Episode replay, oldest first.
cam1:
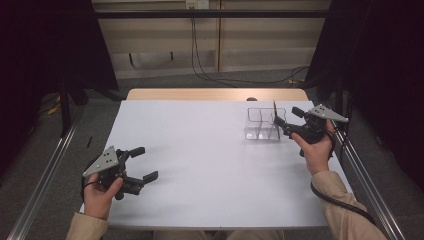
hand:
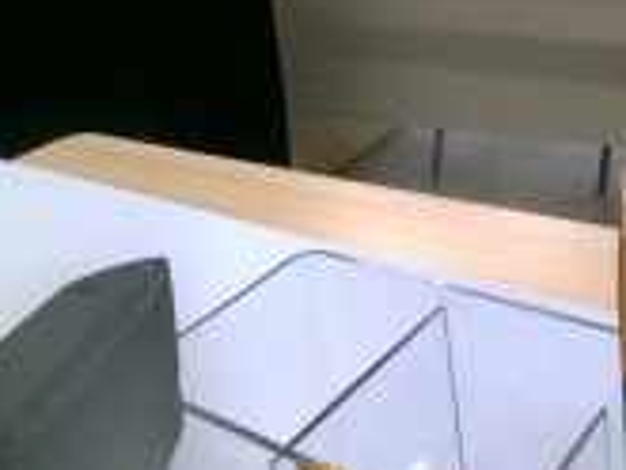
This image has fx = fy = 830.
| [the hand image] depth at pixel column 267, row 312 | 20.8 cm |
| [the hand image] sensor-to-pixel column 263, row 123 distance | 150.8 cm |
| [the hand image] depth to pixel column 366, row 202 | 51.1 cm |
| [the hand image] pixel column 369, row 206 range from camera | 50.7 cm |
